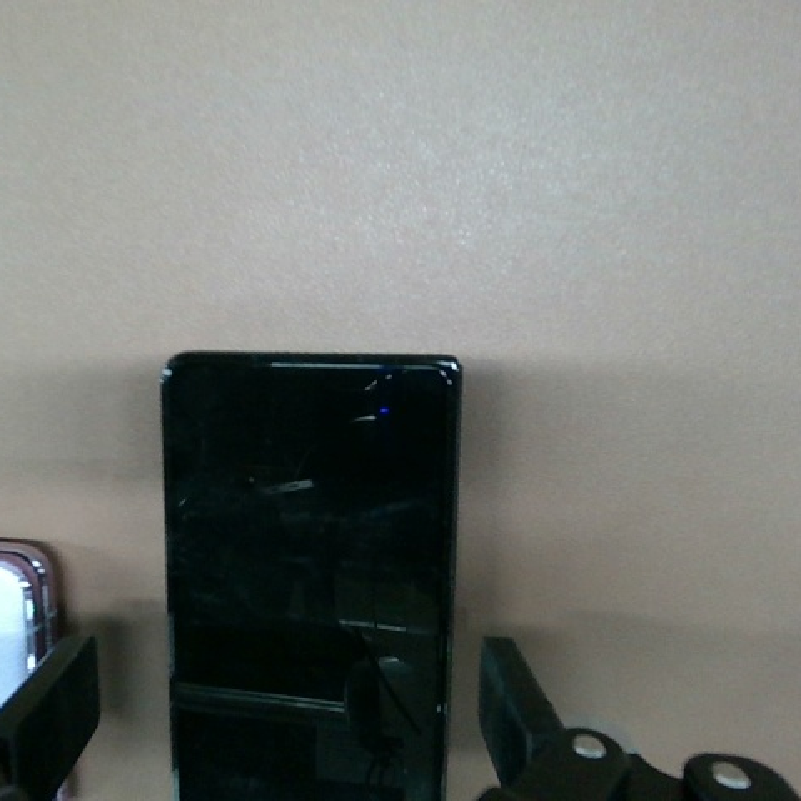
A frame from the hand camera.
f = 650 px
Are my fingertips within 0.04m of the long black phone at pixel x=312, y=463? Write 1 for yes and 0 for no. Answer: 0
